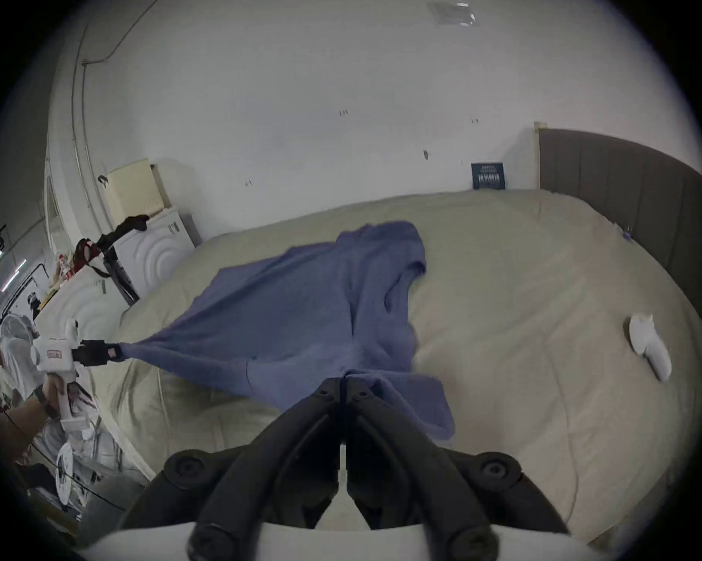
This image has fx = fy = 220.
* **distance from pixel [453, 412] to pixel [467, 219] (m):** 0.536
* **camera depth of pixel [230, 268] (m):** 0.656
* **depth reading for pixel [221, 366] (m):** 0.267
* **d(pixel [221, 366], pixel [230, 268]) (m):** 0.475
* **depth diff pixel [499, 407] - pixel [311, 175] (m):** -0.854
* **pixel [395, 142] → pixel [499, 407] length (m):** 1.040
